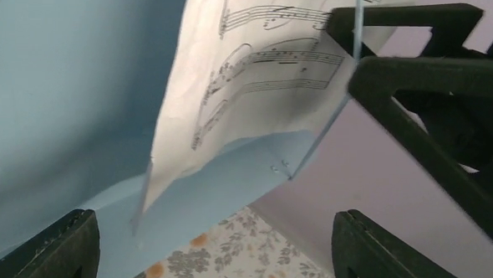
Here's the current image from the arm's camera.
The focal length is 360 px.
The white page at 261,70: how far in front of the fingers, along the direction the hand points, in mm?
105 millimetres ahead.
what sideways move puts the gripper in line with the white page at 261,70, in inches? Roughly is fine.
Best guess: 1 inch right.
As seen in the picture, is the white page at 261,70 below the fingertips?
No.
